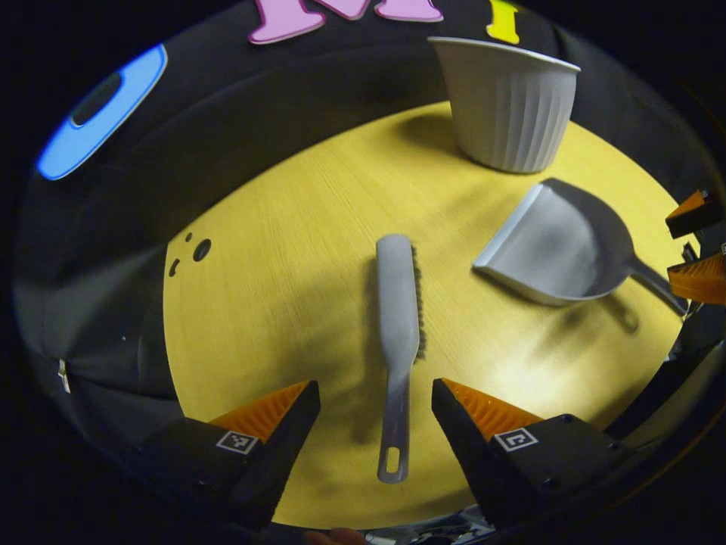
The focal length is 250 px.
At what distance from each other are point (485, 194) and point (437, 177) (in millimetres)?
79

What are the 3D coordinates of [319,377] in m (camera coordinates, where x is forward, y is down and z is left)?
(0.238, 0.129, 0.048)

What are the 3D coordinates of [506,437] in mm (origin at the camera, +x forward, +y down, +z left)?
(58, 71, -53)

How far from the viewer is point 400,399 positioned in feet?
0.51

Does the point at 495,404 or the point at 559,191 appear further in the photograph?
the point at 559,191

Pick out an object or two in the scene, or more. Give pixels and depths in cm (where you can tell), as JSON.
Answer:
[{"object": "dustpan", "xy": [554, 241], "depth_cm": 23.0}, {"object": "bin", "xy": [506, 106]}]

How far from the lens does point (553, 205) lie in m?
0.25

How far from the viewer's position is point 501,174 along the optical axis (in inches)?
11.70

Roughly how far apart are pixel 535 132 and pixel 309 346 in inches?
16.17

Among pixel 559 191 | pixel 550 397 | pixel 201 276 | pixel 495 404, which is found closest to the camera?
pixel 495 404

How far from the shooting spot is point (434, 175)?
1.077 ft

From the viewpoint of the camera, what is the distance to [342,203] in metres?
0.34

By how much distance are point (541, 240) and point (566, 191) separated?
0.11 metres

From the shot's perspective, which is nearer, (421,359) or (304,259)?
(421,359)

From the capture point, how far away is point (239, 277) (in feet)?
1.09

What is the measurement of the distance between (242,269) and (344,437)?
0.29 metres

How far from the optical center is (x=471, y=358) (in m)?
0.21

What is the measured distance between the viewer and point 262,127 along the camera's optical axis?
12.44 inches
